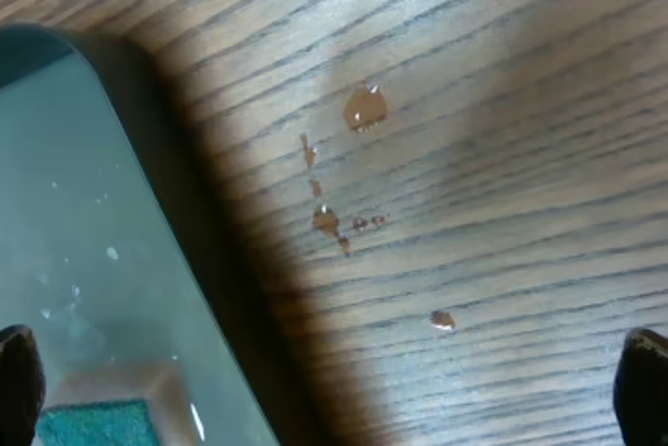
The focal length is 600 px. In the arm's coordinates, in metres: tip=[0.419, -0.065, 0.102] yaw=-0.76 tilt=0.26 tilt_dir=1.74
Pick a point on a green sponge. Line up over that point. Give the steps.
Green sponge: at (98, 437)
Spot straight below the gripper: (397, 160)
Gap right in the image ≈ -0.103 m
Gap up in the image ≈ -0.105 m
Image right, in the arm's axes = (cos(yaw), sin(yaw)) = (cos(-0.76), sin(-0.76)) = (0.725, -0.689)
Image up, in the arm's axes = (-sin(yaw), cos(yaw)) = (0.689, 0.725)
Move = gap right × image right + gap up × image up = -0.103 × (0.725, -0.689) + (-0.105) × (0.689, 0.725) = (-0.147, -0.005) m
Target = tip + move = (0.419, -0.065) + (-0.147, -0.005) = (0.272, -0.070) m
Length of the move = √((-0.147)² + (-0.005)²) = 0.147 m
Lined up before the move (within 0.02 m)? 0.147 ≥ 0.02, so no
